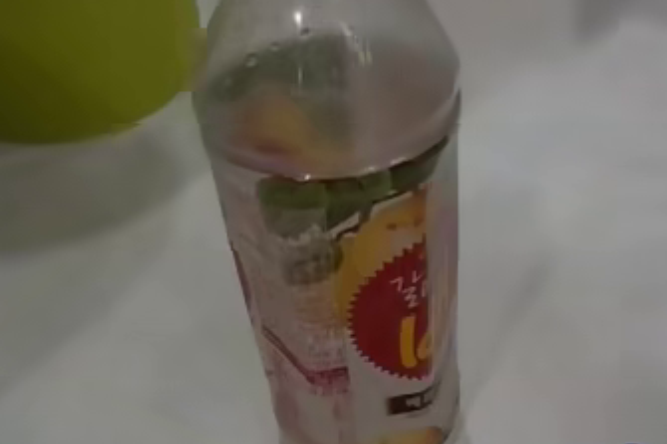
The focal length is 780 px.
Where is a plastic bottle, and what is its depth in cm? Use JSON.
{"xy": [325, 112], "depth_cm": 17.5}
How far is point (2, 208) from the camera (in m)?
0.42
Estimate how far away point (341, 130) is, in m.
0.18
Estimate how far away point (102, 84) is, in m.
0.44
